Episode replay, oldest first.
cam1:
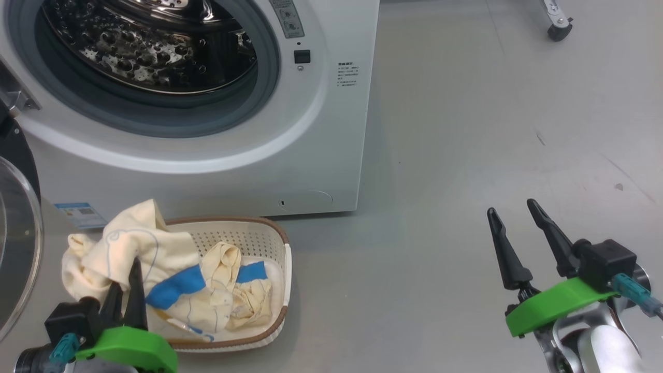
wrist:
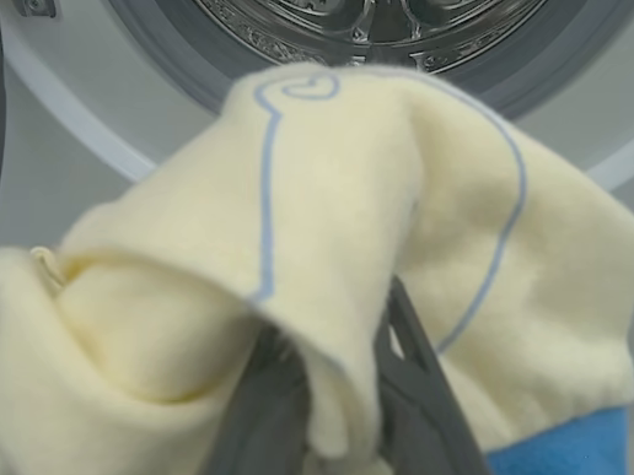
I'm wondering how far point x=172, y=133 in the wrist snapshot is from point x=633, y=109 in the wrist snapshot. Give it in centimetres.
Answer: 29.9 cm
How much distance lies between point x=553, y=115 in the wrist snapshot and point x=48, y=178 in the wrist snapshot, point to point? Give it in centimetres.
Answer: 34.8 cm
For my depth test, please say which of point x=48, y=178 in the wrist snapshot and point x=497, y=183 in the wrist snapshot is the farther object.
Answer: point x=48, y=178 in the wrist snapshot
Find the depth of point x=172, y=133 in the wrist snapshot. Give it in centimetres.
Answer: 42.0 cm
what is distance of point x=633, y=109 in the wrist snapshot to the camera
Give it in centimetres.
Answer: 36.0 cm
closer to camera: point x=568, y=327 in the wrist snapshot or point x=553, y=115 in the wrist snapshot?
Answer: point x=568, y=327 in the wrist snapshot
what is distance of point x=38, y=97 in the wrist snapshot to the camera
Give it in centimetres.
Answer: 39.2 cm
